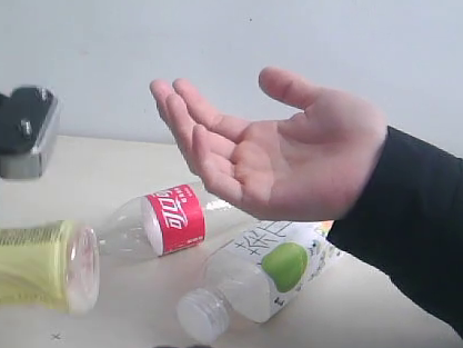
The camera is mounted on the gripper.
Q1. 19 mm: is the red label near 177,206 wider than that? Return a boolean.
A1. true

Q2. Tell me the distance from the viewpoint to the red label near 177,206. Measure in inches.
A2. about 21.4 in

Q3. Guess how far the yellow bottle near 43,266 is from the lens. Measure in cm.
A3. about 33.1 cm

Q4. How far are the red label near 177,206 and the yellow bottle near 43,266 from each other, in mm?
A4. about 232 mm

